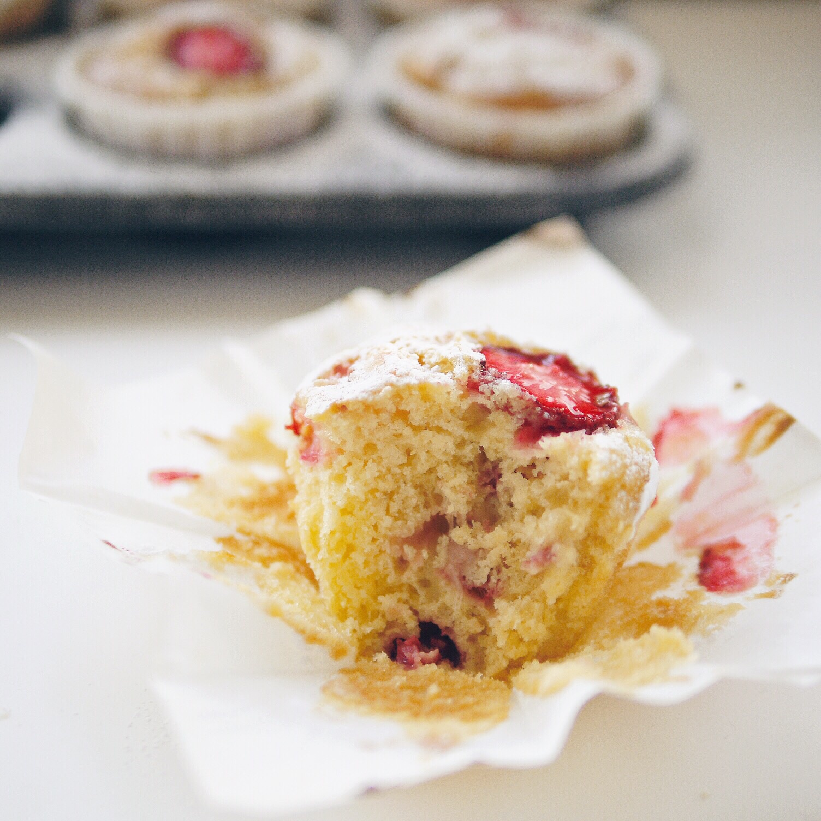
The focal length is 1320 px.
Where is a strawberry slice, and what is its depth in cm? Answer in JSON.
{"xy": [555, 392], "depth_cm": 22.7}
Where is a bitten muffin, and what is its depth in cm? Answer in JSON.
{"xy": [465, 498], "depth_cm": 22.9}
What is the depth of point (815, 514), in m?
0.232
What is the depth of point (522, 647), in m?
0.225
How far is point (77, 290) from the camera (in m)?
0.338
